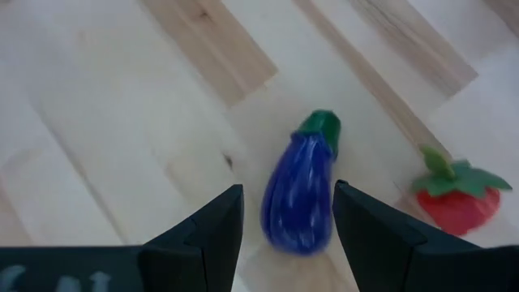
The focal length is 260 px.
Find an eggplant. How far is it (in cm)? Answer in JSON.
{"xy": [300, 195], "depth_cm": 11.6}
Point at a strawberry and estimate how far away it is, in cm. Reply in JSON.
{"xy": [454, 203], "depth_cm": 11.9}
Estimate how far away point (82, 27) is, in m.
0.168
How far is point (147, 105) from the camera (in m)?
0.157
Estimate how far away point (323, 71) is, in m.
0.151
